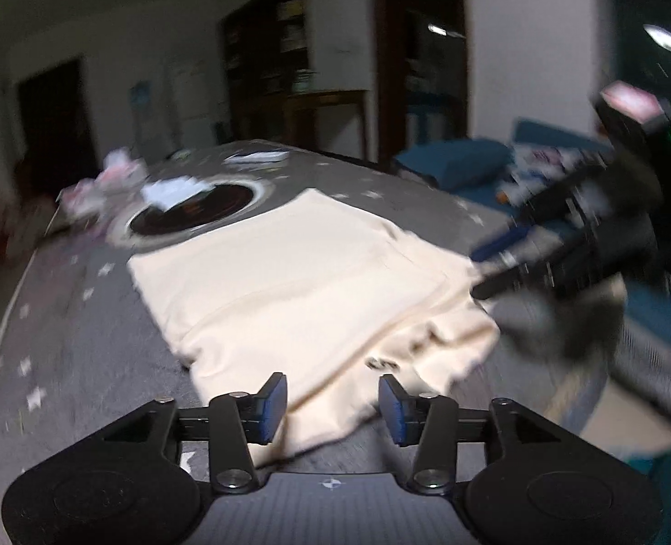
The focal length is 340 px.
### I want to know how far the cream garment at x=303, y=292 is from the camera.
10.9 inches

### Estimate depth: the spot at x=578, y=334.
9.2 inches

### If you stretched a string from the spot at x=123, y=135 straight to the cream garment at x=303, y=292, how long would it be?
194.5 inches

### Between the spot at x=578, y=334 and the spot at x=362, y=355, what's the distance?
7.6 inches

